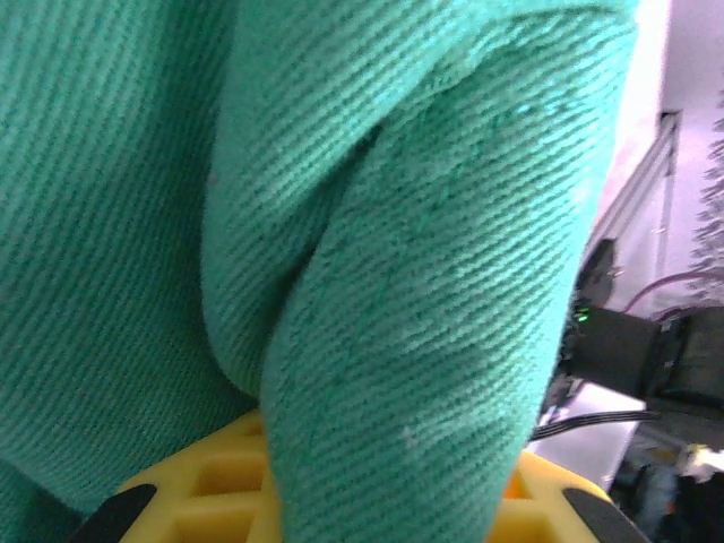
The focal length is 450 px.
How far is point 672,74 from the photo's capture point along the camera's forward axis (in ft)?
1.543

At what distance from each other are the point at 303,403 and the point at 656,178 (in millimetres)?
579

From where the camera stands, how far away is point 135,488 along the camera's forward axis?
63 millimetres

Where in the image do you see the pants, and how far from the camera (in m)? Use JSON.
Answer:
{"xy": [430, 341], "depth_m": 0.056}

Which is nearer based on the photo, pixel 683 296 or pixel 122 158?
pixel 122 158

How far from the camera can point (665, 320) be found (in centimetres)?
32.8

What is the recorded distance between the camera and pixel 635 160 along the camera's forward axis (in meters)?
0.421

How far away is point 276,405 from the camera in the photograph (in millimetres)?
63

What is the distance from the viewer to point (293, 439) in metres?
0.060

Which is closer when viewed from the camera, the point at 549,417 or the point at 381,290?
the point at 381,290

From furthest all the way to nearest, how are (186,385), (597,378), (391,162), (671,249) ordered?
(671,249)
(597,378)
(186,385)
(391,162)

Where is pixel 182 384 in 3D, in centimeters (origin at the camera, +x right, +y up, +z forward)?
(-3.5, -2.2, 9.0)

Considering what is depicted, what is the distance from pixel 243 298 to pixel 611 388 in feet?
1.148

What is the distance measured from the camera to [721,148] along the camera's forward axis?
1.600 feet

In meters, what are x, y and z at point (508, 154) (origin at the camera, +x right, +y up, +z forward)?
(0.018, 0.014, 0.052)

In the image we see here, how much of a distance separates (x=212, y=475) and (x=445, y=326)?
0.045 meters

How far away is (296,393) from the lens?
61mm
